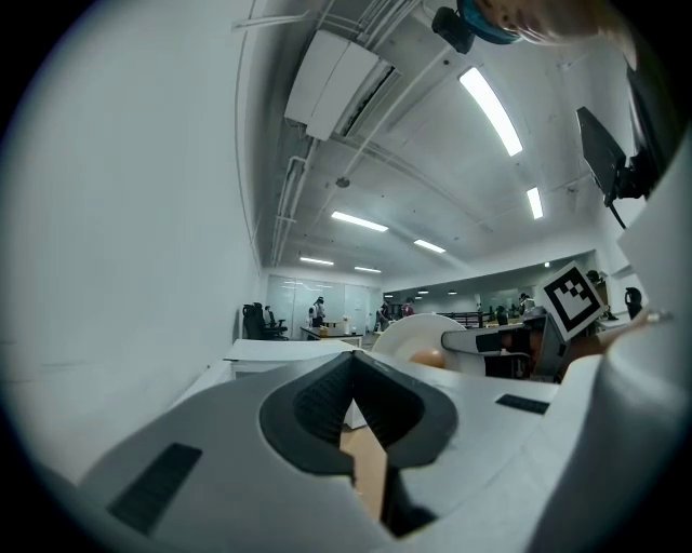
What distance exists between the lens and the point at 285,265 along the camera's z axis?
540.5 centimetres

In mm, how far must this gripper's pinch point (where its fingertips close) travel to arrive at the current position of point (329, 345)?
574

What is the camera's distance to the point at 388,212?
12.619 feet

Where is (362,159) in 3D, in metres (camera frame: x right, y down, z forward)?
(0.236, -1.947, 2.398)

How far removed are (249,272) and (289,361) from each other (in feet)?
9.219

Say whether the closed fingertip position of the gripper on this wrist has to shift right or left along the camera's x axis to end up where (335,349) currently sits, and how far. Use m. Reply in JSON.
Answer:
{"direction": "left", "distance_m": 0.055}

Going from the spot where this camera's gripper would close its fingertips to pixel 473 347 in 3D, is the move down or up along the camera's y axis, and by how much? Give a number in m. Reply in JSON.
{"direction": "down", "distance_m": 0.027}

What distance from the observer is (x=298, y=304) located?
535.1 centimetres

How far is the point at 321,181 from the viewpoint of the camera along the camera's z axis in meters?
2.995

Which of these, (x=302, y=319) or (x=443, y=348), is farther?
(x=302, y=319)

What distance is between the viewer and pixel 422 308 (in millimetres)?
5800

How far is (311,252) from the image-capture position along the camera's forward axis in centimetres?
577.4

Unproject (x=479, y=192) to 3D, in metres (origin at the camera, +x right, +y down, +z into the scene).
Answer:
(2.609, -1.644, 2.534)

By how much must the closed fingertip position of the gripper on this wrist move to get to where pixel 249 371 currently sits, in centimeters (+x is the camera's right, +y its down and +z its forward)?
(-25.0, 18.2, 21.8)

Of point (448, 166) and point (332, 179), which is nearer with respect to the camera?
point (448, 166)

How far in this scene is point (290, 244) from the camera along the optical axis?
555.8 cm

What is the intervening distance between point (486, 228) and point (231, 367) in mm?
5565

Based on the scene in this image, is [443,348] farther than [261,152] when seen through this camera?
No

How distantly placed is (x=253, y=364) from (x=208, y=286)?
0.916 meters

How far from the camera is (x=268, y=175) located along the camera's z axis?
2.429 meters

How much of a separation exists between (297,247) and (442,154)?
4987 millimetres

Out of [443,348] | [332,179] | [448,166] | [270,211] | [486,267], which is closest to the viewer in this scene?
[443,348]

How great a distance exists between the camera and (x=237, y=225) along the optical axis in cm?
140.4

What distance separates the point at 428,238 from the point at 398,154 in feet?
10.929

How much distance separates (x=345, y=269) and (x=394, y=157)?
4292 millimetres

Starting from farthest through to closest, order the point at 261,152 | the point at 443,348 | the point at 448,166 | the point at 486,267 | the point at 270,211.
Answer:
the point at 486,267
the point at 270,211
the point at 448,166
the point at 261,152
the point at 443,348

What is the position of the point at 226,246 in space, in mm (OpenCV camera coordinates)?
(-1042, -241, 1194)
